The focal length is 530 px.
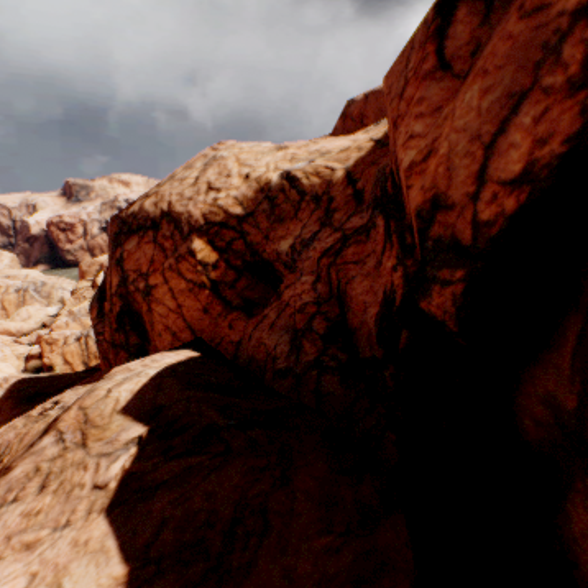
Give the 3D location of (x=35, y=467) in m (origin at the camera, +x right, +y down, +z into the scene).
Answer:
(-5.27, 3.54, 10.14)

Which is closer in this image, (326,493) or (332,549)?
(332,549)

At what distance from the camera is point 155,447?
9348 mm

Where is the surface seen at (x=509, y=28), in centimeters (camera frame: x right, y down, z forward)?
(283, -342, 761)

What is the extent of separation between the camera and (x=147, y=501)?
27.0ft

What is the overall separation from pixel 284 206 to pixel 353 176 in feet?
7.22

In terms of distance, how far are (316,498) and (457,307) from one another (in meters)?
4.26

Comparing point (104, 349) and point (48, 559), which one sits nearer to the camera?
point (48, 559)

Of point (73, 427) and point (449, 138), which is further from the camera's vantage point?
point (73, 427)

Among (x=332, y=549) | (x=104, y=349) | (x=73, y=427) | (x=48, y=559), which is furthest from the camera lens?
(x=104, y=349)

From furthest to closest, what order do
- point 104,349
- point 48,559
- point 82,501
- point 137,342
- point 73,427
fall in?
1. point 104,349
2. point 137,342
3. point 73,427
4. point 82,501
5. point 48,559

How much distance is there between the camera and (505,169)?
7.83 metres

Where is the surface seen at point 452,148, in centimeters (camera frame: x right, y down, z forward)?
(243, -217, 862)

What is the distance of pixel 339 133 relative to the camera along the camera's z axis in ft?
95.5

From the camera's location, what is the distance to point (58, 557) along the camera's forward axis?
7.54m

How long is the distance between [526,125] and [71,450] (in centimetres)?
972

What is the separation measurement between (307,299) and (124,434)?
18.0ft

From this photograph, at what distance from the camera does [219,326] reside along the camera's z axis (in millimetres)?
15653

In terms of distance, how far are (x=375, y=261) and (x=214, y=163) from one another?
8443 mm

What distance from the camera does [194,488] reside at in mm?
8259

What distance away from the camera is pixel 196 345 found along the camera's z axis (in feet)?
51.5

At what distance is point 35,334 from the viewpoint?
203 feet

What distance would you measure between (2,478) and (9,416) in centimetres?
1360
